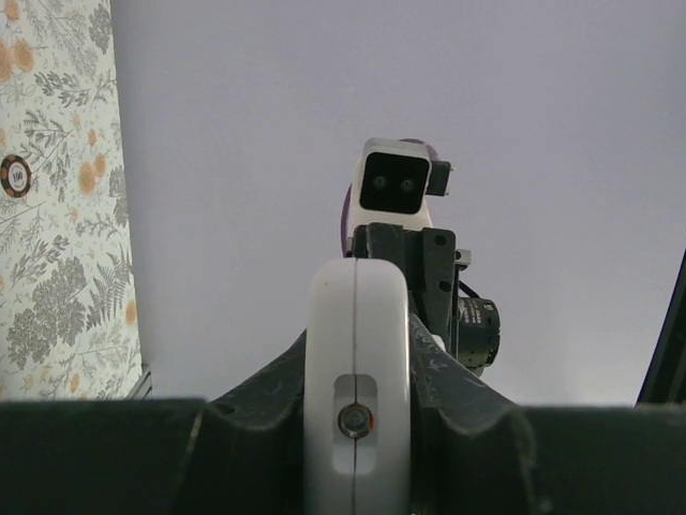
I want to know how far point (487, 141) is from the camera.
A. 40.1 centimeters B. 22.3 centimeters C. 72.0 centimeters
C. 72.0 centimeters
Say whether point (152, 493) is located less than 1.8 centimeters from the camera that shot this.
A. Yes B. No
B. No
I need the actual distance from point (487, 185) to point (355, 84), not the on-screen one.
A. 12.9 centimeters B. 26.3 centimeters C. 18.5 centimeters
B. 26.3 centimeters
